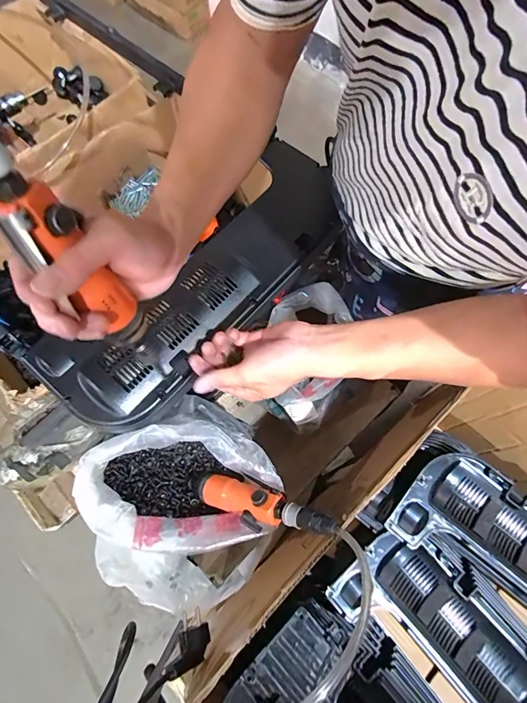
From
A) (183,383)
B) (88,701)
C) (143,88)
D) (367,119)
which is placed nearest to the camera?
(367,119)

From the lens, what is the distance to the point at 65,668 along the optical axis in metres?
1.137

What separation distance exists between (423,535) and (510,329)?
0.364m

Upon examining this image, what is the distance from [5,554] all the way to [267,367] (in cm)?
129.7

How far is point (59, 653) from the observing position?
1.155 metres

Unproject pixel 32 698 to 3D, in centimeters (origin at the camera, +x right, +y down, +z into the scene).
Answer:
(-65.5, 98.2, 107.6)

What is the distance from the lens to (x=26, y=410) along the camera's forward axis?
0.489m

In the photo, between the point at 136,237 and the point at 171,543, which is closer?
the point at 136,237

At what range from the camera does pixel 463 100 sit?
0.690 feet

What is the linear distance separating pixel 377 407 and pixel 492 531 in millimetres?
304

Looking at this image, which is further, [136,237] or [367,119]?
[367,119]

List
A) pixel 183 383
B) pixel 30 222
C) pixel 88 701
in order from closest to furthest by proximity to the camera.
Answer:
pixel 30 222 → pixel 183 383 → pixel 88 701

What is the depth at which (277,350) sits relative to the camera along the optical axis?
0.386 metres

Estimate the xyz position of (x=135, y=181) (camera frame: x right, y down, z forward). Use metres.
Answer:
(-0.248, -0.328, 0.737)

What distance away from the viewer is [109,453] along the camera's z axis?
483 millimetres

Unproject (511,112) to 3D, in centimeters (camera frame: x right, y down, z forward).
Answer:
(12.2, -11.8, 18.8)

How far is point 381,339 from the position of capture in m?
0.375

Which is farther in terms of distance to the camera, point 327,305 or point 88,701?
point 88,701

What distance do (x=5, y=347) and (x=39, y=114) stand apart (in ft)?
2.282

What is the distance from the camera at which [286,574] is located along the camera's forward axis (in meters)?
0.426

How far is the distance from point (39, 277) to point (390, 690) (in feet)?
2.143

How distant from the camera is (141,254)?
26.9cm
